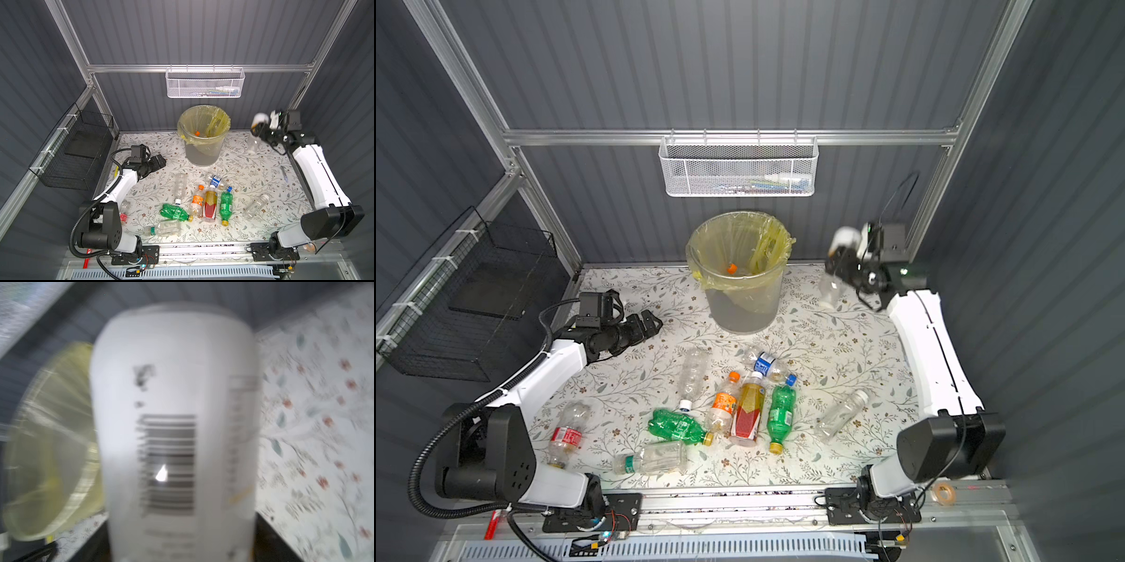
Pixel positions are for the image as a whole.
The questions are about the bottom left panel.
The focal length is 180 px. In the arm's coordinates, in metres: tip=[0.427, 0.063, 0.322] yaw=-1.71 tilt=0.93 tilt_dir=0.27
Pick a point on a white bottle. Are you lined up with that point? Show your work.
White bottle: at (175, 429)
Spot straight below the gripper: (262, 500)
Error right in the picture ≈ 0.022 m (measured parallel to the ground, though from here the point appears left of the landing spot)
Error up in the picture ≈ 0.030 m
Picture right, in the arm's axes = (cos(yaw), sin(yaw)) = (cos(-1.71), sin(-1.71)) = (-0.139, -0.990)
Picture up, in the arm's axes = (-sin(yaw), cos(yaw)) = (0.990, -0.139)
Move = error right * picture right + error up * picture up = 0.022 * (-0.139, -0.990) + 0.030 * (0.990, -0.139) = (0.027, -0.026) m
Target = tip + move = (0.427, 0.063) + (0.027, -0.026) = (0.454, 0.037) m
Length of the move = sqrt(0.027^2 + (-0.026)^2) = 0.037 m
Lined up (within 0.02 m)? 0.037 >= 0.02, so no
